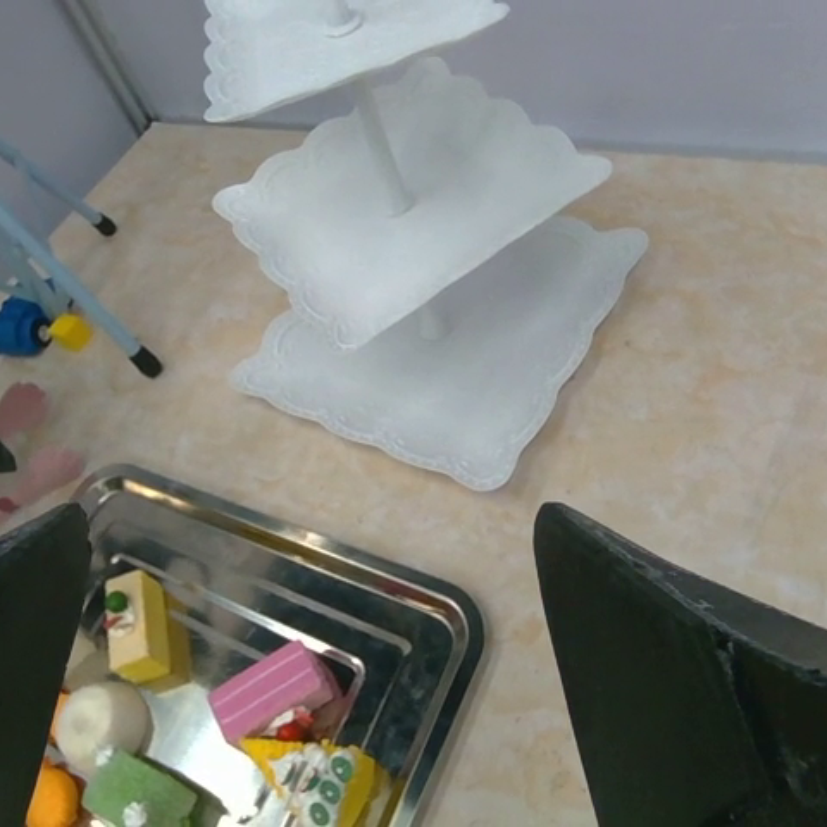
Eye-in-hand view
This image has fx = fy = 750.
From the steel tray near <273, 586> to the pink pastry near <286, 681> it is 83 millimeters.
In the real world, the longest dimension of the pink pastry near <286, 681> is about 69 millimeters.
A grasp on the pink pastry near <286, 681> requires a jaw opening of about 33 millimeters.
The depth of the steel tray near <273, 586> is 503 millimeters.
